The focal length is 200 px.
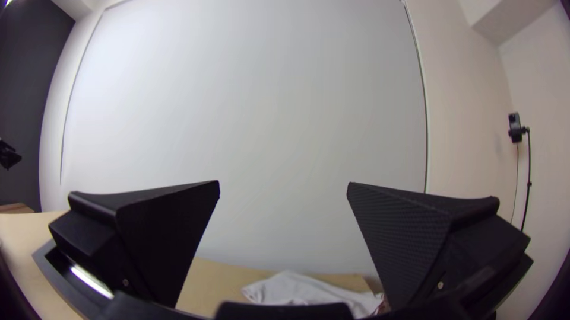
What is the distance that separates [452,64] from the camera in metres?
0.660

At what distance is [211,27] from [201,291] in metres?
0.926

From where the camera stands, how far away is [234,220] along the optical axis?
619mm

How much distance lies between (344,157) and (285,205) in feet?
0.821

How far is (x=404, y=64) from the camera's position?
2.254 ft

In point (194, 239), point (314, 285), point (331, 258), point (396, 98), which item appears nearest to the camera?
point (194, 239)

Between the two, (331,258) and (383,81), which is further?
(383,81)

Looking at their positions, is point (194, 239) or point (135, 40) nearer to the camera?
point (194, 239)

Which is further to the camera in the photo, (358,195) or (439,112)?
(439,112)

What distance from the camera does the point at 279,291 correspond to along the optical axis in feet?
1.326

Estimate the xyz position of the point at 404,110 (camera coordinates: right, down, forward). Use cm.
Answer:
(45.5, -9.4, 67.2)

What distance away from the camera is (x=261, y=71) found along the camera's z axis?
69.3cm

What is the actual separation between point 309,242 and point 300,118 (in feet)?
1.362

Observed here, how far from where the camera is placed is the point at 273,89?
68.3cm

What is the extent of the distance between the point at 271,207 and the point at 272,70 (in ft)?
1.520

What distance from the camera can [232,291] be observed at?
0.404 m

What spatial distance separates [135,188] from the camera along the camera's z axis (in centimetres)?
62.5

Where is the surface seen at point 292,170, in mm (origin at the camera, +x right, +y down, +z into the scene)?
(27, 115, 651)

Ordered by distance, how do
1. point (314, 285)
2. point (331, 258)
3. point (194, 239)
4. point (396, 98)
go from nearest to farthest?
point (194, 239), point (314, 285), point (331, 258), point (396, 98)

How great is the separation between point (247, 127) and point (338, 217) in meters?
0.428

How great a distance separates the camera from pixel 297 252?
598mm

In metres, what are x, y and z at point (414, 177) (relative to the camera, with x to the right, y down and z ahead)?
(0.485, 0.158, 0.638)

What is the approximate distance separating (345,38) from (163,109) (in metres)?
0.748
